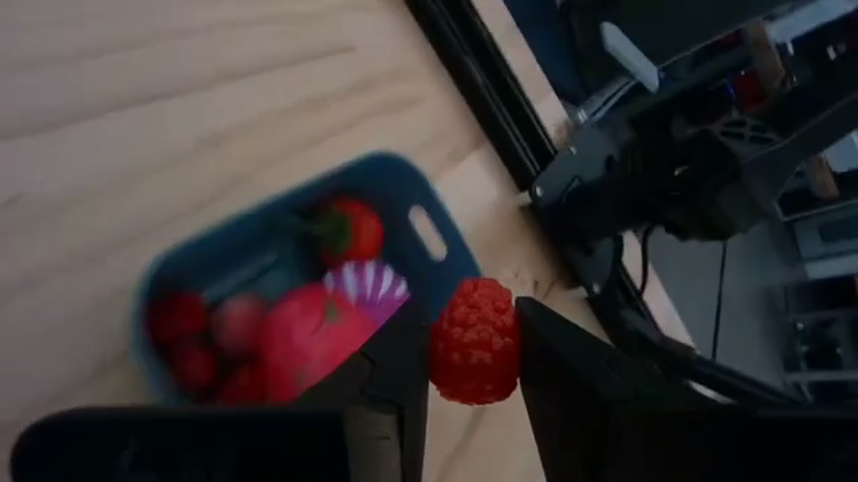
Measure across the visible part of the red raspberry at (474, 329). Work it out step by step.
Physical size ≈ 2.8 cm
Opposite edges: (474, 279), (474, 405)
Apparent size = 405 - 279 = 126 px
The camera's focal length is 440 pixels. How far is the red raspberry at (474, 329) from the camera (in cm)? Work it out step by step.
Depth = focal length × physical size / apparent size = 440 × 2.8 / 126 = 9.8 cm
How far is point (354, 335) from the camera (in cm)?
17.7
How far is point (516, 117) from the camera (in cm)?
43.6
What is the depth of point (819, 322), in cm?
432.1
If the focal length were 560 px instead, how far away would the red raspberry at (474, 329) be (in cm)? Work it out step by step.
Depth = focal length × physical size / apparent size = 560 × 2.8 / 126 = 12.4 cm
